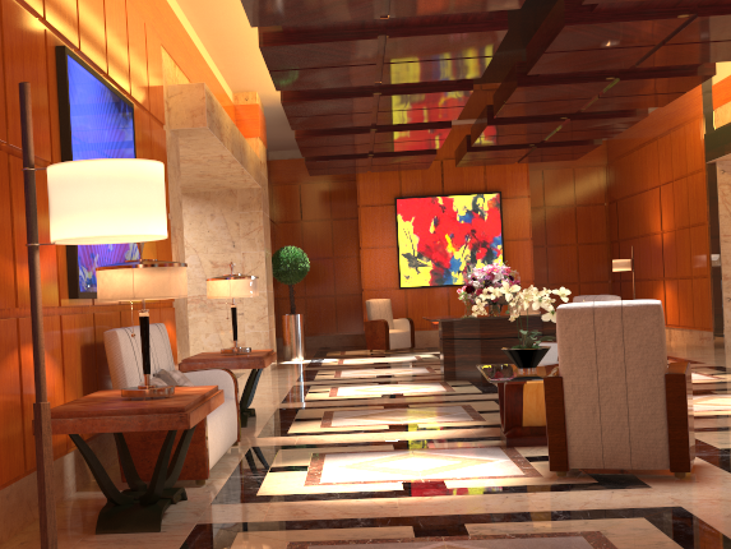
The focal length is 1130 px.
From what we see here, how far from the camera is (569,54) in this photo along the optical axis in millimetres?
11196

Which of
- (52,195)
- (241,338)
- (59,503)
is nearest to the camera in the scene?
(52,195)

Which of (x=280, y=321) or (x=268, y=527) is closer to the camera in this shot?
(x=268, y=527)

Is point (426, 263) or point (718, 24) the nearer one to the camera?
point (718, 24)

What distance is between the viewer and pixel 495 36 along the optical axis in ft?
33.4

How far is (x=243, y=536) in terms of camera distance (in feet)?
16.6

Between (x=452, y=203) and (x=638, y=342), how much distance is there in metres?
15.6

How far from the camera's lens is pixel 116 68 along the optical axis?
813 cm

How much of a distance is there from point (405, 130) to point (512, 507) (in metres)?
10.7

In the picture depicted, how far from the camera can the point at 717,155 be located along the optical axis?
16.6 metres

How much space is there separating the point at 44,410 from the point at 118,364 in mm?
3775

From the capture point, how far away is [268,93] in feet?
56.4

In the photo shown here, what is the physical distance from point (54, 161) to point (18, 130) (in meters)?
0.66

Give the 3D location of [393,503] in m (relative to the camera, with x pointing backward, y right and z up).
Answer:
(-5.74, 0.14, -1.16)

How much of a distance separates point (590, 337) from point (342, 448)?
235 centimetres

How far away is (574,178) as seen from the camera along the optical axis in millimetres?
23849

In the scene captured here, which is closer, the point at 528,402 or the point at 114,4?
the point at 528,402

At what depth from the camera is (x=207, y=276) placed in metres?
16.8

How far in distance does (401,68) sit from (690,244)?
8513 mm

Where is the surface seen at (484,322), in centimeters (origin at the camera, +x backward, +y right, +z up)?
(-1297, 134, -55)

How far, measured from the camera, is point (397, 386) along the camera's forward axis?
13.0 metres

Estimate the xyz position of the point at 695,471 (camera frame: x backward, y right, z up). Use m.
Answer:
(-6.37, 1.81, -1.09)

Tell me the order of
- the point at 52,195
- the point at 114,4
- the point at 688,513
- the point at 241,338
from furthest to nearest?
the point at 241,338 > the point at 114,4 > the point at 688,513 > the point at 52,195
